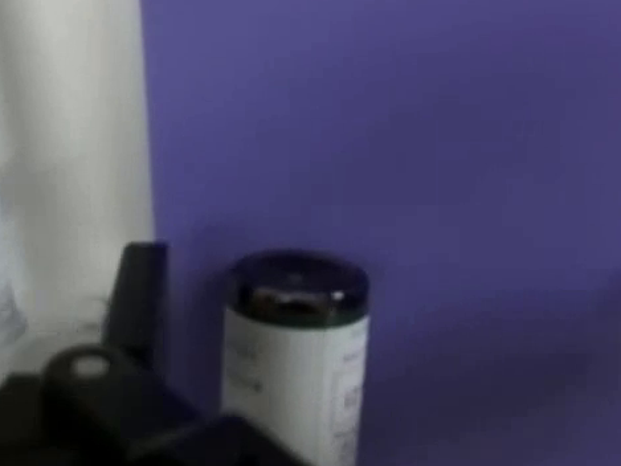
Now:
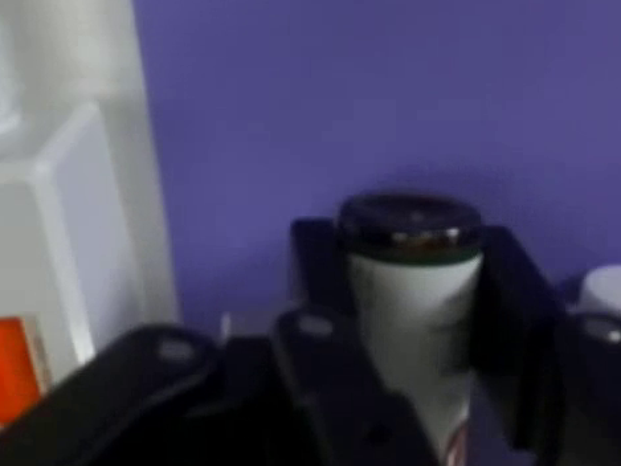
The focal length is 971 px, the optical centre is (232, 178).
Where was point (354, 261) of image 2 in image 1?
moved
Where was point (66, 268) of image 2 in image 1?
out of view
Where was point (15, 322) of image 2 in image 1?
out of view
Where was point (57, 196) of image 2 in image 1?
hidden
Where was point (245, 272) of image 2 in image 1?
out of view
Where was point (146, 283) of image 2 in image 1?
out of view
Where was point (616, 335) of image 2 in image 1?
on the gripper
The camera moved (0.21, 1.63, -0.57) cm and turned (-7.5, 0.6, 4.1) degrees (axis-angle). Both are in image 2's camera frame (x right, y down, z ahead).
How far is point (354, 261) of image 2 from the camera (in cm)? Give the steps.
In image 1: it moved, so can't triangulate
Depth ≈ 16.7 cm
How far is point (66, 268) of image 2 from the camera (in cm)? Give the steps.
In image 1: out of view, so can't triangulate
Depth ≈ 15.9 cm
